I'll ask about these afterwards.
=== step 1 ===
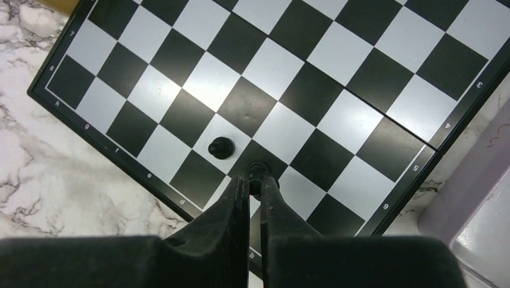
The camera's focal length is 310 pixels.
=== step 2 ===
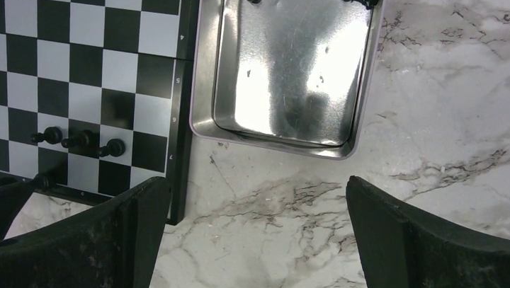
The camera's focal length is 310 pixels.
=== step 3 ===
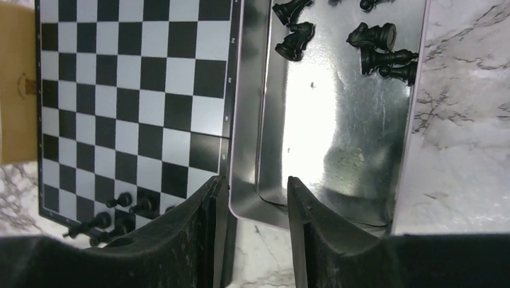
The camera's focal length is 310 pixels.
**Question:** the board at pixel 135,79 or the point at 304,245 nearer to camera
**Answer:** the point at 304,245

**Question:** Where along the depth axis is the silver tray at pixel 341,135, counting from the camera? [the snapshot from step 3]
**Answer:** approx. 232 millimetres

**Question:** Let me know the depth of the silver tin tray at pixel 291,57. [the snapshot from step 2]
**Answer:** approx. 238 millimetres

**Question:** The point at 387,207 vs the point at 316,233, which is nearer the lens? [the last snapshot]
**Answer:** the point at 316,233

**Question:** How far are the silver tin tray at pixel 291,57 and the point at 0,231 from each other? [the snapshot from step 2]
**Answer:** approx. 258 millimetres

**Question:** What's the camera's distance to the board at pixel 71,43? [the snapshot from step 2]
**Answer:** approx. 261 millimetres

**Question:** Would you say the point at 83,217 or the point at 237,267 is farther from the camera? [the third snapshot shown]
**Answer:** the point at 83,217

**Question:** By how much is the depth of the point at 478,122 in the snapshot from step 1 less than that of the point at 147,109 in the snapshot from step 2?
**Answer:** 57 millimetres

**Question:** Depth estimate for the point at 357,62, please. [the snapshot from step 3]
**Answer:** approx. 222 millimetres

